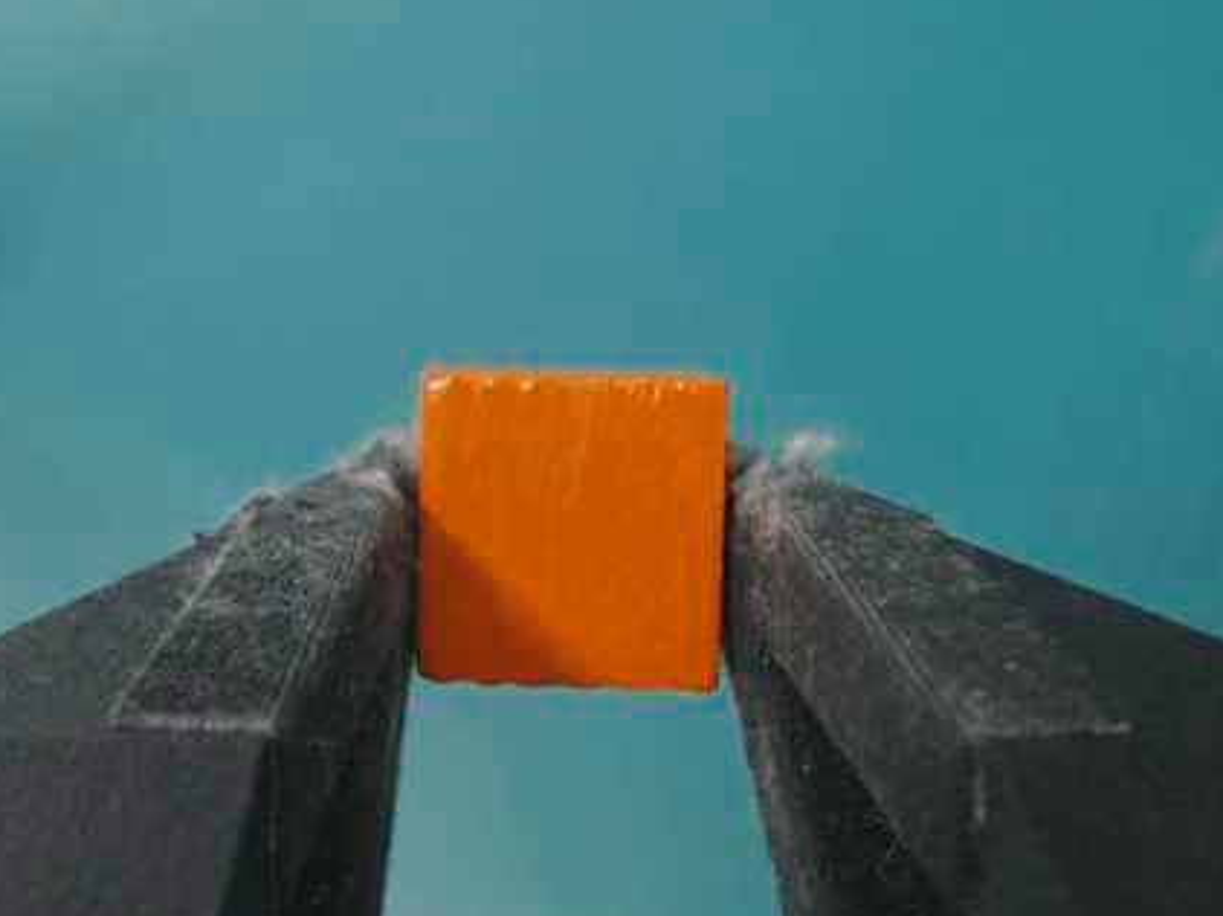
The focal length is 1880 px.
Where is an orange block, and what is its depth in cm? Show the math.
Position in the image: (572, 485)
Opposite edges: (566, 682), (575, 372)
Apparent size = sqrt((575 - 566)^2 + (682 - 372)^2) = 310 px
Actual size: about 2.3 cm
Distance = focal length * actual size / apparent size = 1880 * 2.3 / 310 = 13.9 cm
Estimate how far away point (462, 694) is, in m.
0.339
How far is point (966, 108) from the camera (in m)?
0.331
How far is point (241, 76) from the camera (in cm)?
33.5
